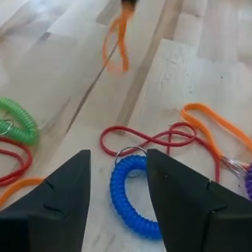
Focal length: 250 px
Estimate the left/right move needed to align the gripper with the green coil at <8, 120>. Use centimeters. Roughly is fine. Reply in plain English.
Estimate: 8 centimetres left.

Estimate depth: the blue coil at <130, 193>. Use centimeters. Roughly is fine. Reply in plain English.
17 centimetres.

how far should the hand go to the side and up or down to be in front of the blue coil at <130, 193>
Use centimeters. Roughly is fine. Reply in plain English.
It needs 1 centimetre right and 6 centimetres down.

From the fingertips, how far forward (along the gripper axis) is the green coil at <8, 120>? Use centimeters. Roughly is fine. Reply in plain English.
The green coil at <8, 120> is 10 centimetres ahead.

